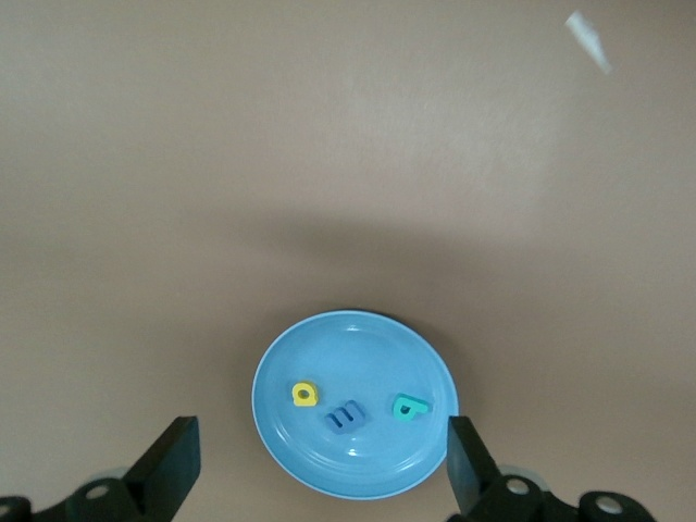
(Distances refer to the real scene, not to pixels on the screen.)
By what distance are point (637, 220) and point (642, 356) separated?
12.6 cm

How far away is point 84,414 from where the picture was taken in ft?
1.553

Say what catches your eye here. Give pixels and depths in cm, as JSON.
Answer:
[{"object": "plate", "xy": [359, 462], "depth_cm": 43.4}]

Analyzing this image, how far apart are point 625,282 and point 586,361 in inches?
3.17

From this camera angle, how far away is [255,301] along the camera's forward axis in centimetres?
41.8

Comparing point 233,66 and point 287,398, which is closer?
point 233,66

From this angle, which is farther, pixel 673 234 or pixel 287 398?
pixel 287 398

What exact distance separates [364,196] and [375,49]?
12.4 cm

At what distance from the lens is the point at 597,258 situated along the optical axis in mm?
369

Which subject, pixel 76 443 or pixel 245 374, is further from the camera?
pixel 76 443

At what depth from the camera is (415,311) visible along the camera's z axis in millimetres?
400

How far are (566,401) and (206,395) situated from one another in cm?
36.3

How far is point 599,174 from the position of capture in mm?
354

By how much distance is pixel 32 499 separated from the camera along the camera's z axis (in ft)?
1.665

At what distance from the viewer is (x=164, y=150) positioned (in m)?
0.398

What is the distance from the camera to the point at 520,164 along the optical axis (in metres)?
0.361

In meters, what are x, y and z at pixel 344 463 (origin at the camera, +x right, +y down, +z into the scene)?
(-0.007, 0.205, 0.435)

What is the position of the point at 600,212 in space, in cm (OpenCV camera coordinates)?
(21.5, -4.6, 36.1)
